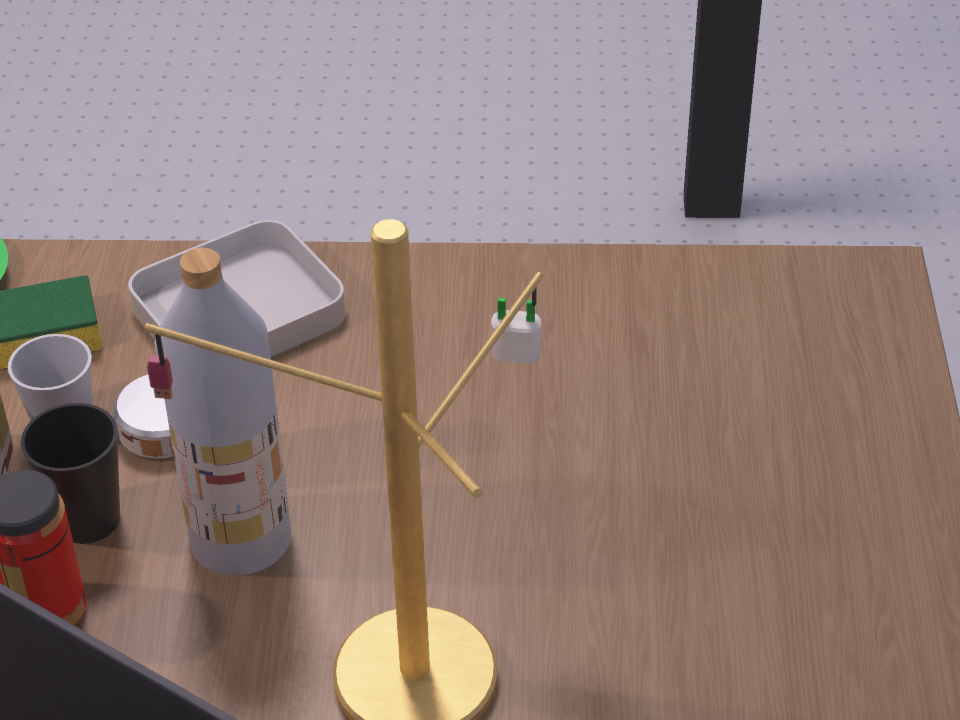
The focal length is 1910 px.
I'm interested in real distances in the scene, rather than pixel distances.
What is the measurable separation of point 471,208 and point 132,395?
140.2cm

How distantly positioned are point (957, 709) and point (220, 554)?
0.613m

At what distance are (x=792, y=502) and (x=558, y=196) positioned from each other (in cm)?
148.0

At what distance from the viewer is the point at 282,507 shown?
1605 millimetres

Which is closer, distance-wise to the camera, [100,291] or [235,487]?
[235,487]

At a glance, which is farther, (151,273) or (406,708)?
(151,273)

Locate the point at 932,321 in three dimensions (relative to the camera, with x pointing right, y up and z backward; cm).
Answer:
(43.7, 3.7, -184.3)

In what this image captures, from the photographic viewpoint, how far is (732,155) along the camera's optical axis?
295.6 cm

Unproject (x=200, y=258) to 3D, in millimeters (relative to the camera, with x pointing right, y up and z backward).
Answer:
(-211, 77, -1440)

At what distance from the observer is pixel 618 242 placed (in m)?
3.003

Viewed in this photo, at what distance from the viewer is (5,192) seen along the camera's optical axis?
3.119m

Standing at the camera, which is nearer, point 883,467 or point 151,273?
point 883,467

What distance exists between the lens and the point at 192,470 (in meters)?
1.541

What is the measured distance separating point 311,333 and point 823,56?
1799mm

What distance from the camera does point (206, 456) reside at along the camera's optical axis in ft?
4.991

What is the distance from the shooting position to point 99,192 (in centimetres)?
311.5

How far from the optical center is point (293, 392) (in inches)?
70.15
